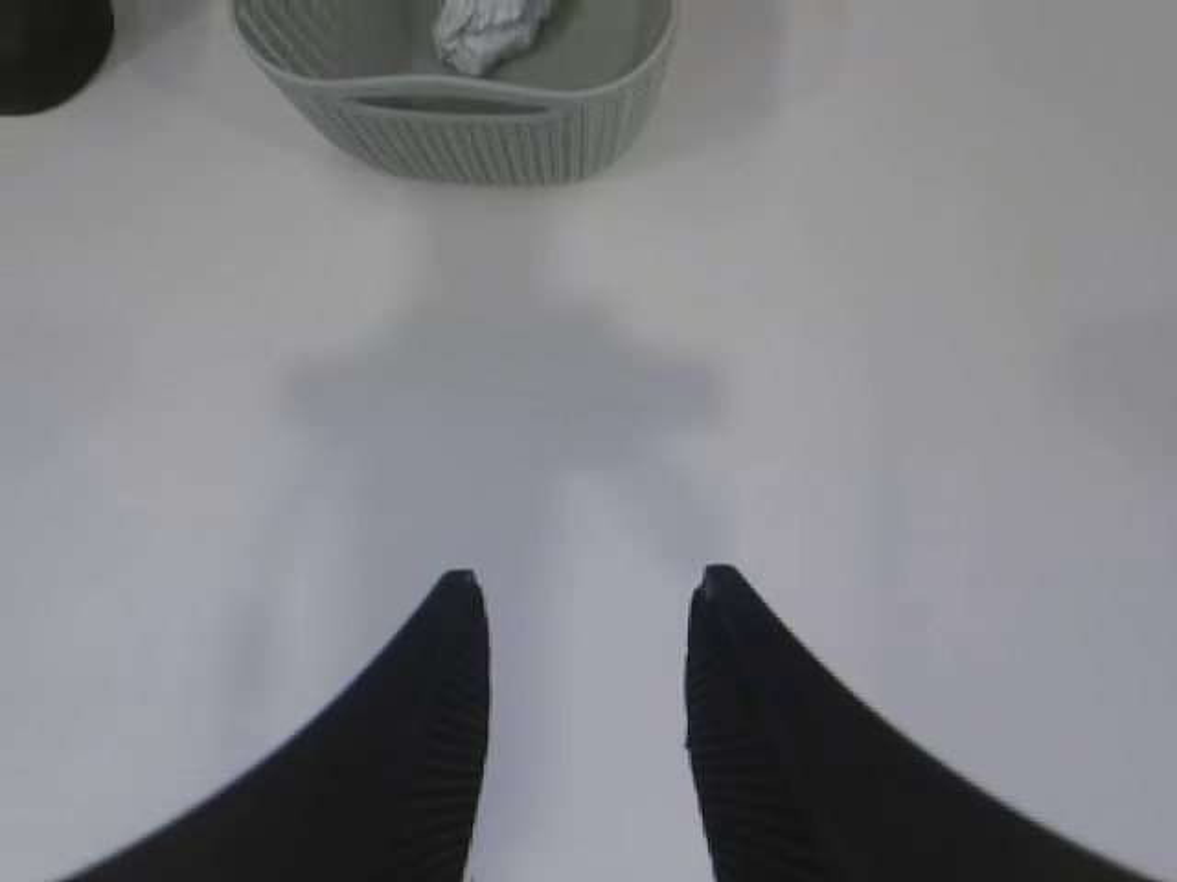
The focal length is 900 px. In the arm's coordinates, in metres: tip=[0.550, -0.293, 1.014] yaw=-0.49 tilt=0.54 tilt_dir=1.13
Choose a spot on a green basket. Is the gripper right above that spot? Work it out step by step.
Green basket: pixel (462, 129)
Going straight down, the gripper lands at: (590, 541)
Error right in the image ≈ -0.042 m
Error up in the image ≈ 0.141 m
Image right, in the arm's axes = (cos(yaw), sin(yaw)) = (cos(-0.49), sin(-0.49)) = (0.882, -0.471)
Image up, in the arm's axes = (-sin(yaw), cos(yaw)) = (0.471, 0.882)
Move = error right × image right + error up × image up = -0.042 × (0.882, -0.471) + 0.141 × (0.471, 0.882) = (0.029, 0.144) m
Goal = tip + move = (0.550, -0.293) + (0.029, 0.144) = (0.579, -0.149) m
Length of the move = √(0.029² + 0.144²) = 0.147 m
Lined up (within 0.02 m)? 0.147 ≥ 0.02, so no
